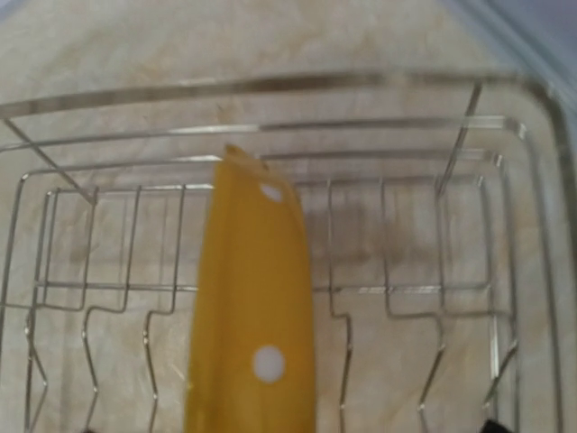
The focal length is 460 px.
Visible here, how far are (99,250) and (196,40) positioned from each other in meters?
0.171

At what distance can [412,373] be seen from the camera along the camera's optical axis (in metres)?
0.252

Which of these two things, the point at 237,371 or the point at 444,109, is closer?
the point at 237,371

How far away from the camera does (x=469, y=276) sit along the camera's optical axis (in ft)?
0.857

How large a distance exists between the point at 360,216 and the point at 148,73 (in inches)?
7.57

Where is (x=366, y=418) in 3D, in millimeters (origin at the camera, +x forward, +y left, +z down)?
(250, -47, 116)

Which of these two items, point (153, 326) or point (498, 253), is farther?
point (153, 326)

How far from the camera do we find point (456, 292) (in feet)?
0.852

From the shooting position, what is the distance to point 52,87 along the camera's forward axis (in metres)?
0.346

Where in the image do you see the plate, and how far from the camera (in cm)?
(253,335), 8.7 cm

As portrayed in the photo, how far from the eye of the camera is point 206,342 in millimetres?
82

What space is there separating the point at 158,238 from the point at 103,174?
0.068m

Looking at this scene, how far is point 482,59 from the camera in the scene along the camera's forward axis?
0.969 ft

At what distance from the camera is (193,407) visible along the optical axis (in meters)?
0.078

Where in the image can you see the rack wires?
(271, 83)

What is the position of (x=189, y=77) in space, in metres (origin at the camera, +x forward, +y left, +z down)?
(0.326, 0.069, -0.102)

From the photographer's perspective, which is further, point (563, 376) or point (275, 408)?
point (563, 376)

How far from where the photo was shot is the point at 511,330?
0.817 ft

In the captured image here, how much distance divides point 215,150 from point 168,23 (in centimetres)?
12.3
